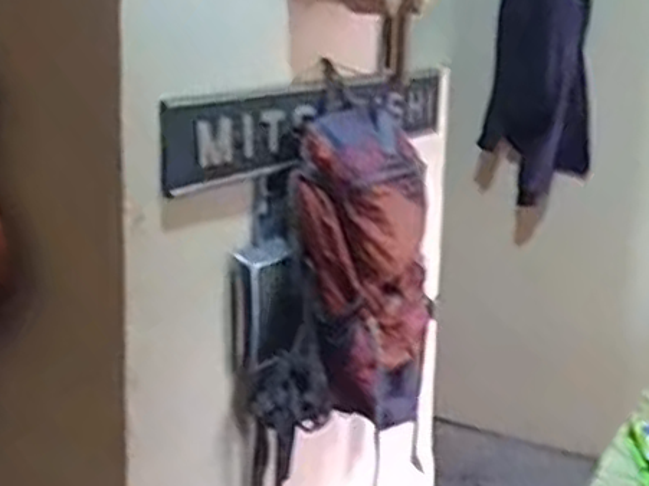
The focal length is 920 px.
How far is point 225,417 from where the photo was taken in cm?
162.6

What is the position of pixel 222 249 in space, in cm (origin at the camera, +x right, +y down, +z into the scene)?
(-17.4, 1.1, 157.3)

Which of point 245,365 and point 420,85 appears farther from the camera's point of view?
point 420,85

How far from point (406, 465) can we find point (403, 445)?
3.18 inches

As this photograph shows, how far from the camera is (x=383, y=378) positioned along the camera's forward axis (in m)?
1.761

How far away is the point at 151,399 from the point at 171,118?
1.482ft

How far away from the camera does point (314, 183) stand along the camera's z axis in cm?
173.0

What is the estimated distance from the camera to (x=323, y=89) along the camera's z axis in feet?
5.821

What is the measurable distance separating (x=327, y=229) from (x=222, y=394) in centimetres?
34.8

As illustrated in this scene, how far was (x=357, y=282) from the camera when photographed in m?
1.693

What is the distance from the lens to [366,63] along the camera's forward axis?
190.5cm

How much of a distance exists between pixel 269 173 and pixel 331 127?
0.223 meters

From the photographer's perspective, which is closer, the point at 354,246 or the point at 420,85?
the point at 354,246

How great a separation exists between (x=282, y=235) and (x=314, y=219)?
6.5 centimetres

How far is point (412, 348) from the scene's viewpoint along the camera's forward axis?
1.826m

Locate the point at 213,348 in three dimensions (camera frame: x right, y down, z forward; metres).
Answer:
(-0.189, 0.181, 1.577)

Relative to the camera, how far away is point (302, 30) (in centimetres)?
169.5

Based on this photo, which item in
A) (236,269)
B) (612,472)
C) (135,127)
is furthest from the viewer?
(236,269)

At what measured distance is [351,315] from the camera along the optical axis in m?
1.647

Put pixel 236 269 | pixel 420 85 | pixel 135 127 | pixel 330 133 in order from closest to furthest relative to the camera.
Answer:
pixel 135 127
pixel 236 269
pixel 330 133
pixel 420 85

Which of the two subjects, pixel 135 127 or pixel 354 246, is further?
pixel 354 246

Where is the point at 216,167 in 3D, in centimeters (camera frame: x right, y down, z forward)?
(-17.7, -12.4, 151.9)

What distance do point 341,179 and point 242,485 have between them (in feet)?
1.939
